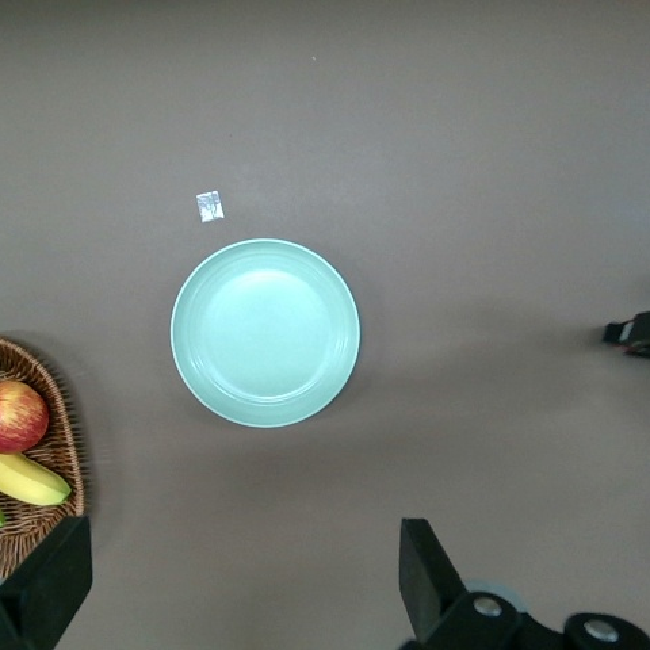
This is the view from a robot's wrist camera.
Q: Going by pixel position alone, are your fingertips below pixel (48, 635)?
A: No
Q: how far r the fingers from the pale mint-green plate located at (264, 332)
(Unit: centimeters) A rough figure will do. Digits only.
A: 41
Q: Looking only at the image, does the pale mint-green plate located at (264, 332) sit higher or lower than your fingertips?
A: Higher
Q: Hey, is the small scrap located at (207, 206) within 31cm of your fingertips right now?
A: No
